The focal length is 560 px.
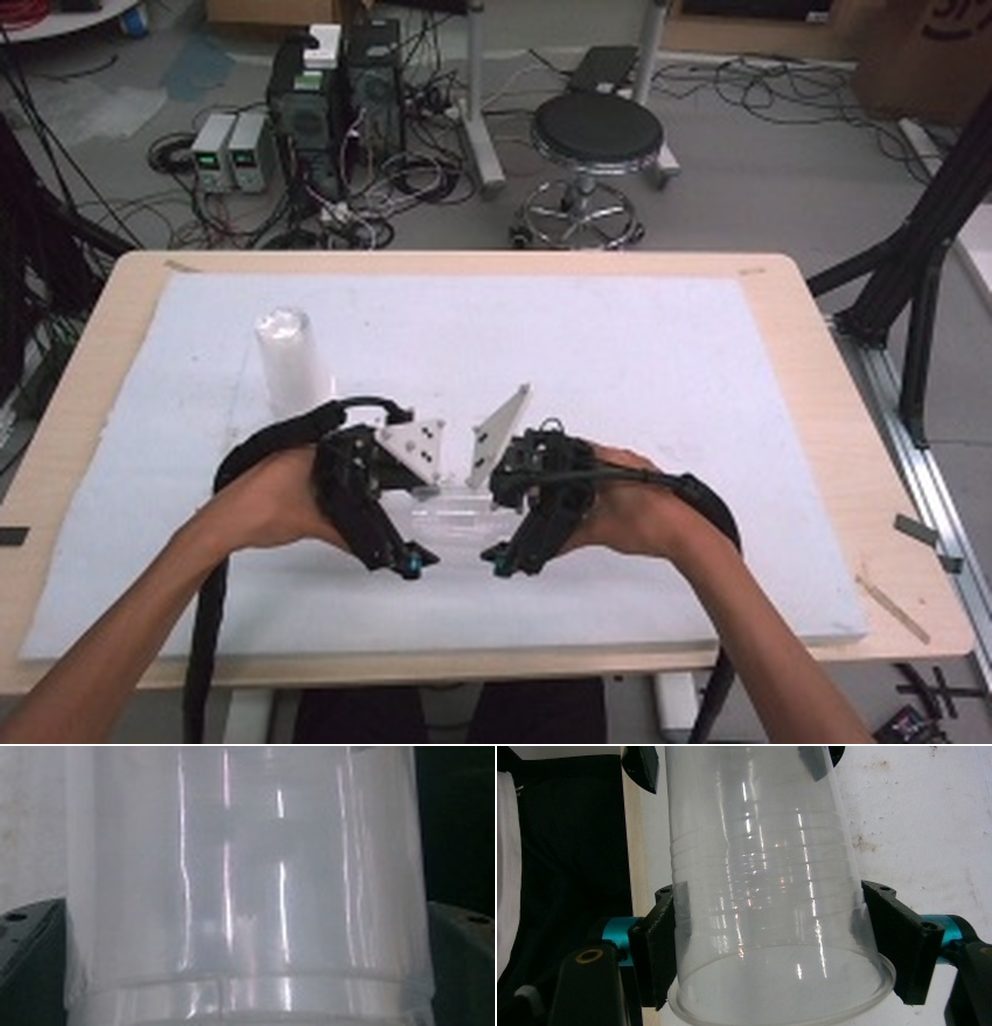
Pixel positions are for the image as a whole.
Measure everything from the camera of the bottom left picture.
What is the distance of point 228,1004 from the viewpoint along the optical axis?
7.8 centimetres

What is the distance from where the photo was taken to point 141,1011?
0.260 ft

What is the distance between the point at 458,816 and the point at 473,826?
0.038 ft

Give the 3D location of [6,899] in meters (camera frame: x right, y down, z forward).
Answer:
(-0.088, 0.005, 0.195)

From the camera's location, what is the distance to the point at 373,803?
0.090 m

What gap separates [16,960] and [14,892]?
0.129 m

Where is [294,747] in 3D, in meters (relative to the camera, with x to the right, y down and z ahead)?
(0.007, -0.021, 0.087)

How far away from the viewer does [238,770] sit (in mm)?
85

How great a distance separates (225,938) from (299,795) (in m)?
0.025

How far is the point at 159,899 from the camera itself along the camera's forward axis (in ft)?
0.269

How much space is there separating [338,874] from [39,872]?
0.477 feet

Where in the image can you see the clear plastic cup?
(243,856)

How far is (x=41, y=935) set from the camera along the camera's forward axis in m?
0.089

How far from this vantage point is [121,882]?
0.278 ft

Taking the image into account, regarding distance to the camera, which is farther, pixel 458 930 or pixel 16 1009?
pixel 458 930

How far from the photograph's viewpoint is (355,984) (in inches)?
3.26
